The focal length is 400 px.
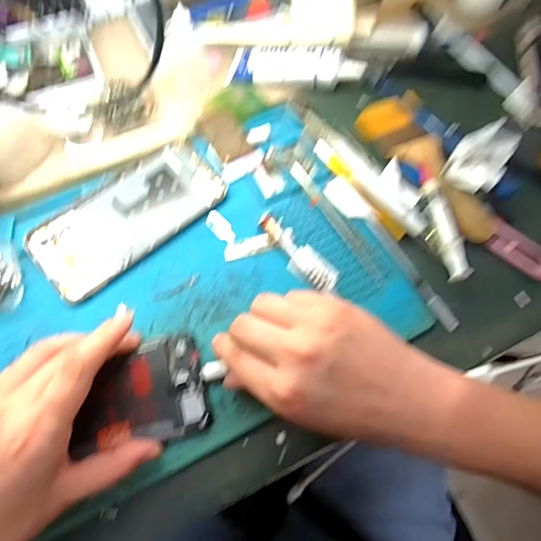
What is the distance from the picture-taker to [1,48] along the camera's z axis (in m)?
0.417

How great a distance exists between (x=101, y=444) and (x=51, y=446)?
0.179 feet

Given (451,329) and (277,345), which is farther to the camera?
(451,329)

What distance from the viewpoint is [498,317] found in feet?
1.052

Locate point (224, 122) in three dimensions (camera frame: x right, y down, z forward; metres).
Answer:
(-0.044, -0.140, 0.382)

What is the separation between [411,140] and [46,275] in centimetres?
33.7

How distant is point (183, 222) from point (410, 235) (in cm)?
19.2

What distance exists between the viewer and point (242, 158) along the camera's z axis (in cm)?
37.0

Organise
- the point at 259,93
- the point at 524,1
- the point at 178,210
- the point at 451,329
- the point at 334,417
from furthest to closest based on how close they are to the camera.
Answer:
the point at 524,1
the point at 259,93
the point at 178,210
the point at 451,329
the point at 334,417

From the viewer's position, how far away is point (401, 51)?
411mm

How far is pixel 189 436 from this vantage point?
280mm

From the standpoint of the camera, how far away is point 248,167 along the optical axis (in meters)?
0.370

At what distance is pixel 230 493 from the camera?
0.274 meters

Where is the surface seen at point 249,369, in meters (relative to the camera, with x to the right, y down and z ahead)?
(-0.012, 0.059, 0.243)

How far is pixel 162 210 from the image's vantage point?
1.151 ft

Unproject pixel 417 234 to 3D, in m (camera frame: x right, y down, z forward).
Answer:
(0.122, -0.030, 0.335)

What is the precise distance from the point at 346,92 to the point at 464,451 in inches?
13.36

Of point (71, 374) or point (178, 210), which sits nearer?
point (71, 374)

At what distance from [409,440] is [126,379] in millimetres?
193

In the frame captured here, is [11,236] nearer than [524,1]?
Yes

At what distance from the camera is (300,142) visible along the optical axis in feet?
1.248

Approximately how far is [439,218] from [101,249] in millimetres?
283

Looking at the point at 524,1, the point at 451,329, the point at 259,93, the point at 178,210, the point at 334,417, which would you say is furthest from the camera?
the point at 524,1
